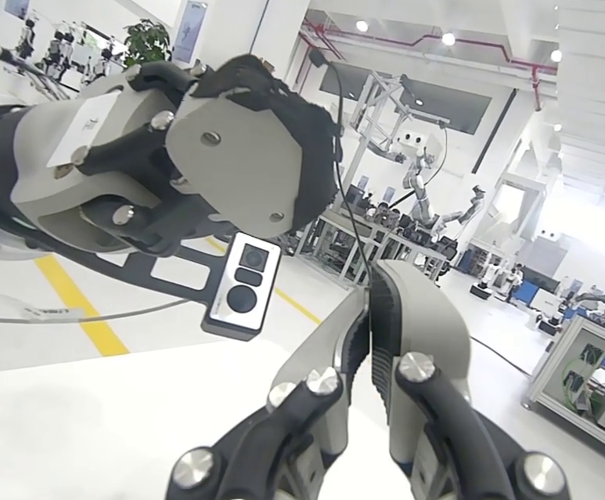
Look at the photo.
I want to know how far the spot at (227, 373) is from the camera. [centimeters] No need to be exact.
58 centimetres

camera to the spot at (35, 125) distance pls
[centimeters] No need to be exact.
17 centimetres

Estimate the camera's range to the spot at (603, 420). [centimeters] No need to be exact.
224 centimetres

